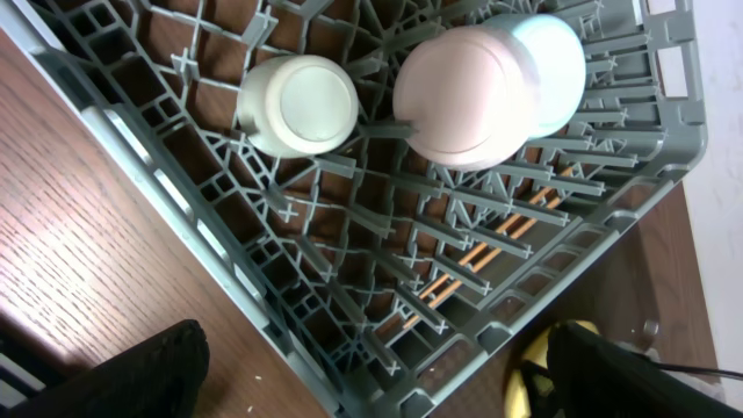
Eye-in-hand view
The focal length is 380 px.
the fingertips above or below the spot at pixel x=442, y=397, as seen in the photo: Above
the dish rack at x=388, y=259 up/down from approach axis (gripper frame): Down 0.13 meters
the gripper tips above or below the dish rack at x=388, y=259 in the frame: Below
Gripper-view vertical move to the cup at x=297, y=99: Up
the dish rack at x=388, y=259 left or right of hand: Right
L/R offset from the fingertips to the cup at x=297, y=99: Left 0.04 meters
